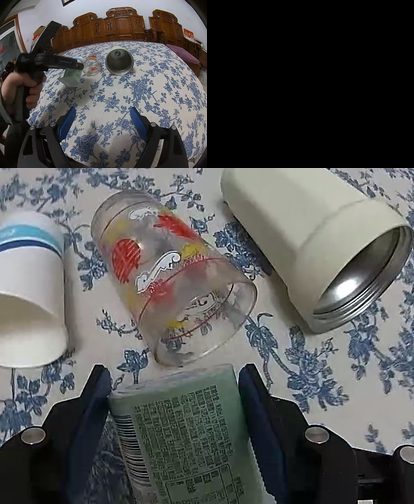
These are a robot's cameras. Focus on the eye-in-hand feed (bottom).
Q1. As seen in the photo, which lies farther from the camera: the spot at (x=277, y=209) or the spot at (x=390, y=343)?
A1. the spot at (x=390, y=343)

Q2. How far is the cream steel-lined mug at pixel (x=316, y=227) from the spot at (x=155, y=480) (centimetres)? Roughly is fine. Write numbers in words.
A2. fifteen centimetres

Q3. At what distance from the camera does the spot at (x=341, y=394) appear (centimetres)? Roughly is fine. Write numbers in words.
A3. twenty centimetres

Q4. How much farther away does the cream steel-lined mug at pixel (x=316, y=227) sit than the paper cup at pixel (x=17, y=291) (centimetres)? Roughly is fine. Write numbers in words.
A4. three centimetres

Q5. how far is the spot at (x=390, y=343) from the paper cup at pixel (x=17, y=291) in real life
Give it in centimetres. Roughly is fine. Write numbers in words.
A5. twenty-five centimetres

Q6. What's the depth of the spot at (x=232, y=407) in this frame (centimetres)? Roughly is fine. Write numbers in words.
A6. eleven centimetres

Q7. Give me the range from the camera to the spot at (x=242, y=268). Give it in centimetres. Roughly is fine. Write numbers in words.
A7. twenty-four centimetres

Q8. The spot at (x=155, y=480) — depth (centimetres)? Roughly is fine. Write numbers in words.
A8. ten centimetres

